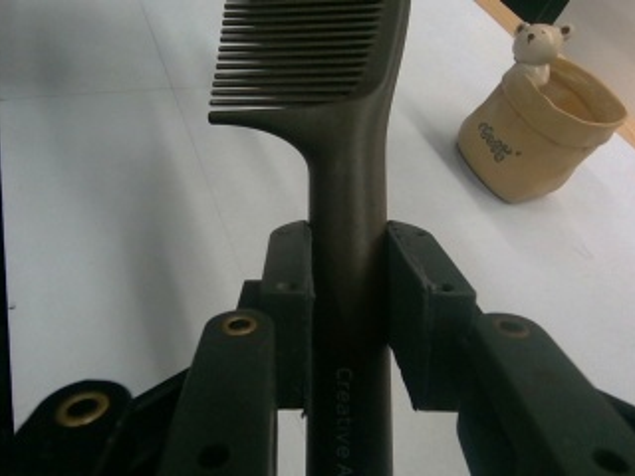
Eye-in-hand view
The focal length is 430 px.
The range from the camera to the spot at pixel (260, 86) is 9.4 cm.
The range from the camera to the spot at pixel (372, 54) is 9.2 cm.
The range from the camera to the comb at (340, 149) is 9.0 cm.
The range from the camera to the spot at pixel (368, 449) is 8.3 cm.
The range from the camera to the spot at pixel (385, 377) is 8.9 cm.
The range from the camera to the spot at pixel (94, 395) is 6.0 cm.
